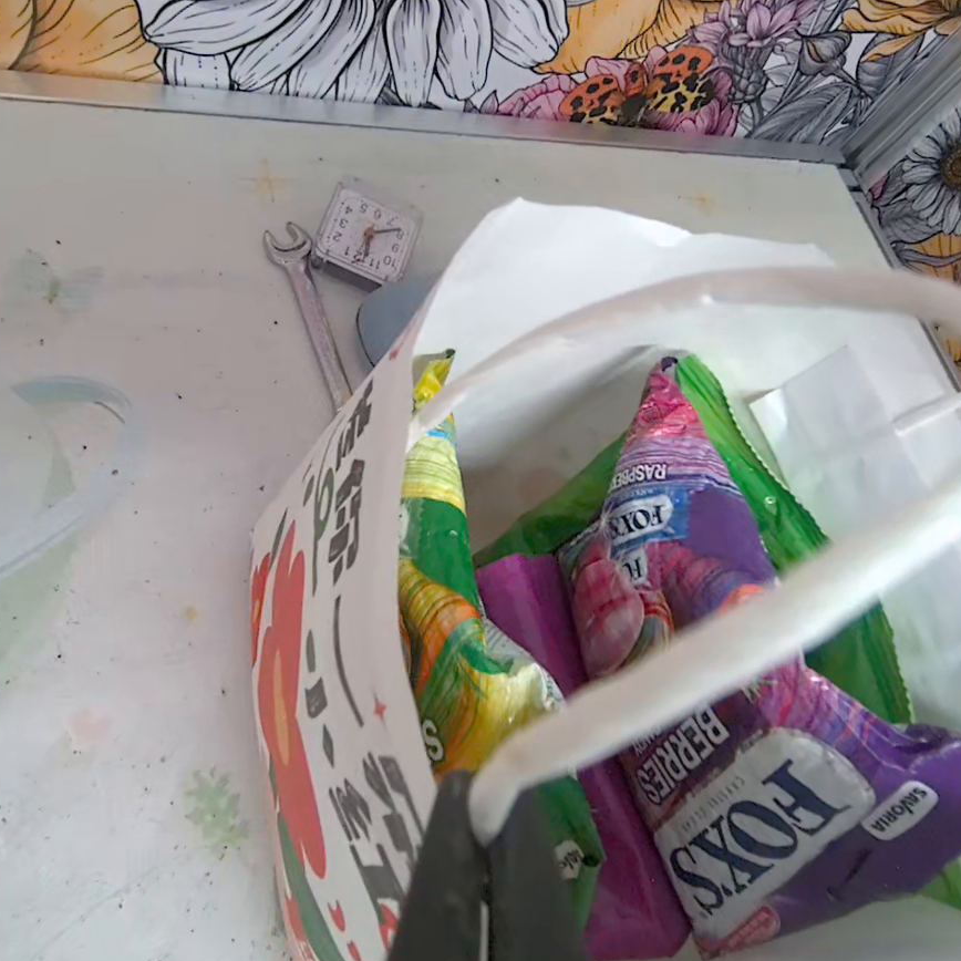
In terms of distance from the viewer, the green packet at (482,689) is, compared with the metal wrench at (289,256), closer.
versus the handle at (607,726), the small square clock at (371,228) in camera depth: farther
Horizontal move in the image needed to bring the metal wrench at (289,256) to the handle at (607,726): right.
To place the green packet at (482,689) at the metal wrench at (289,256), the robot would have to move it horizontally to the left in the image.
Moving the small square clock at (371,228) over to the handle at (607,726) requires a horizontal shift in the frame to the right.
